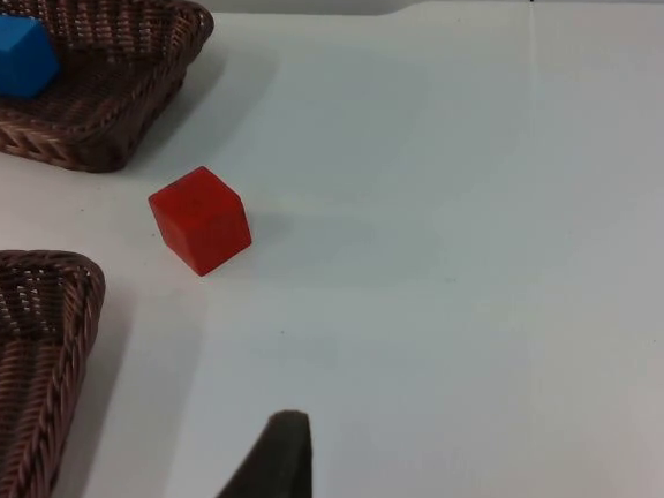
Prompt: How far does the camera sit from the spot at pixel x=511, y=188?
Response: 547 millimeters.

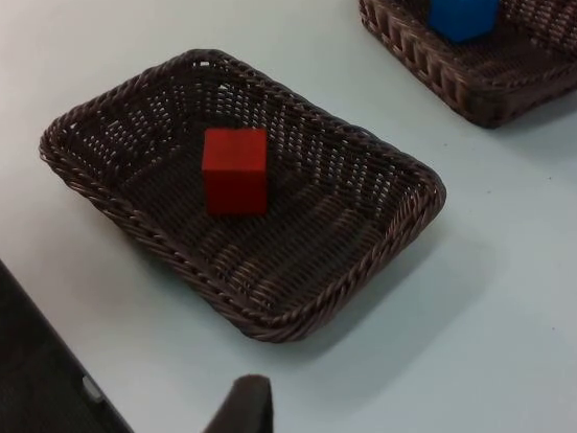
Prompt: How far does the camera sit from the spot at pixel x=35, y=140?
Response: 605 millimeters.

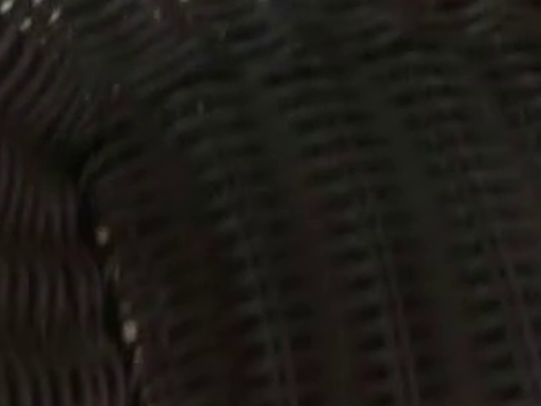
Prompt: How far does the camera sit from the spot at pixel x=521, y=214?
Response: 247 millimeters.

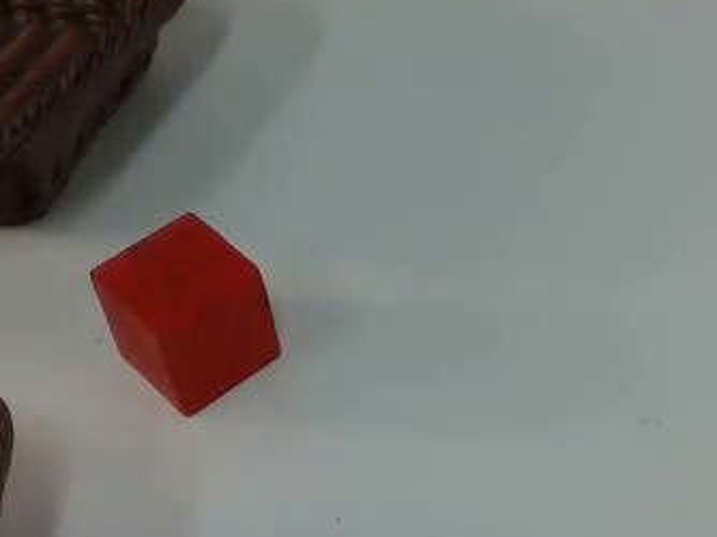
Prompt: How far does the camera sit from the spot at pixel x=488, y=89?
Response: 641 millimeters.

